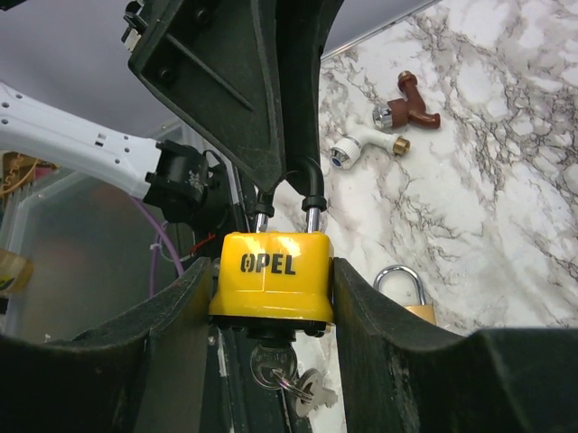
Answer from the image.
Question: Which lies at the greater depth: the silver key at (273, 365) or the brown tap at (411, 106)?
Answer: The brown tap

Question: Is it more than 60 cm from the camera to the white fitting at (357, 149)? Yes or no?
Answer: No

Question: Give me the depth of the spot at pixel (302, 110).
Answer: ~18.9 cm

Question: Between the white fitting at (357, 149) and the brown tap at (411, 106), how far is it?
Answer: ~9.3 cm

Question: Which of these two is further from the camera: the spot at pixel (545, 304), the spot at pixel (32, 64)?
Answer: The spot at pixel (32, 64)

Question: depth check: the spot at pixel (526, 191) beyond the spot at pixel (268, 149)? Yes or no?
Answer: Yes

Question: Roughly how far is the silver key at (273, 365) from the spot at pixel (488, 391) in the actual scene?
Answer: ~10.1 cm

